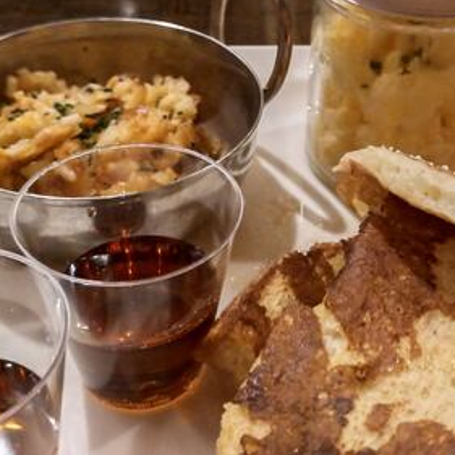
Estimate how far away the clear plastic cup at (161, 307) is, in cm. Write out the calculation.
Edge pixels: (129, 143), (129, 409)
Actual span ≈ 7.6 cm
Span in the image = 409 − 143 = 266 px
Focal length ≈ 830 px
Depth = focal length × actual span ÷ span in the image = 830 × 7.6 ÷ 266 = 23.7 cm
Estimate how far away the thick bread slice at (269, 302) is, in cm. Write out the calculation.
Edge pixels: (346, 240), (215, 371)
Actual span ≈ 5.2 cm
Span in the image = √((346 − 215)² + (371 − 240)²) = 185 px
Depth = focal length × actual span ÷ span in the image = 830 × 5.2 ÷ 185 = 23.3 cm
